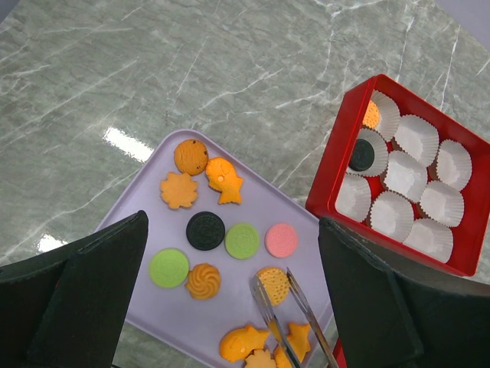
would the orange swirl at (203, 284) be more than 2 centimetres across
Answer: Yes.
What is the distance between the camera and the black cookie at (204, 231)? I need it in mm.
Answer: 351
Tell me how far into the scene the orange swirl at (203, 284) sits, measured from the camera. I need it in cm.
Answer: 34.6
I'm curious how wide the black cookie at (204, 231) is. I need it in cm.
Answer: 4.5
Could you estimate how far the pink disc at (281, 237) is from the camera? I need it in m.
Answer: 0.386
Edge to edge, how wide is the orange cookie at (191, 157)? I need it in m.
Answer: 0.040
